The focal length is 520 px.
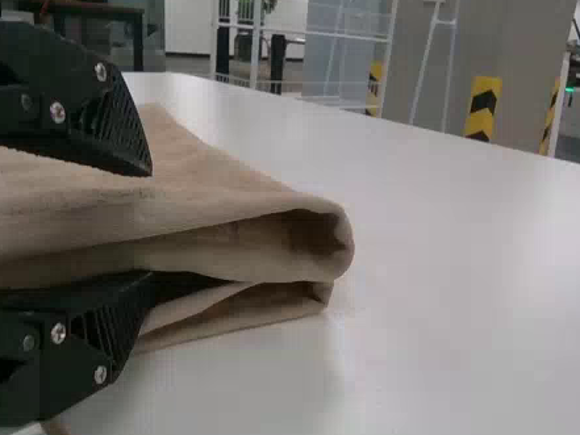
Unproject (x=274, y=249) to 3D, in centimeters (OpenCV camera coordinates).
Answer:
(-0.7, 1.5, 24.3)

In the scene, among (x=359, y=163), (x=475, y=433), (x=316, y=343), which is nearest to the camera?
(x=475, y=433)

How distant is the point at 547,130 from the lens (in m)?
2.83

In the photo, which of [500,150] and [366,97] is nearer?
[500,150]

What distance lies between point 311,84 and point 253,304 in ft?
9.32

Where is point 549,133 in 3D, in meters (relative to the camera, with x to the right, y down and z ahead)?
(1.482, -0.484, 2.856)

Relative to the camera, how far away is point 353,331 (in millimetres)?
233

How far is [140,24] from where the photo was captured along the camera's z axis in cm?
217.1

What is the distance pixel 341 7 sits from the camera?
2.41 m

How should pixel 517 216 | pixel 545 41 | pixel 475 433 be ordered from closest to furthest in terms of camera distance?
pixel 475 433
pixel 517 216
pixel 545 41

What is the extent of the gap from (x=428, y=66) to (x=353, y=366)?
2.45m

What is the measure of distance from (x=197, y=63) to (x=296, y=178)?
8.62 metres

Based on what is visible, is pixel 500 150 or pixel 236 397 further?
pixel 500 150

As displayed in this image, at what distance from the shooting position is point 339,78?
103.96 inches

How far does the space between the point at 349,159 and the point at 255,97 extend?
406 millimetres

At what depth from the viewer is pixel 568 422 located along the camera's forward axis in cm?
18.2

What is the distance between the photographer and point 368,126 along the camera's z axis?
0.71 metres

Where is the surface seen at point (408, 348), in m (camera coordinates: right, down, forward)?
(0.052, 0.057, 0.222)

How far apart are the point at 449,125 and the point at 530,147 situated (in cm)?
62.8

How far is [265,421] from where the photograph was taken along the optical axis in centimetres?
17.8

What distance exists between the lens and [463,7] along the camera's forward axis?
2262mm

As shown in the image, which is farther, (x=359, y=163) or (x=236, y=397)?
(x=359, y=163)

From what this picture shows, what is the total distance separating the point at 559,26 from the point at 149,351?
9.551 ft
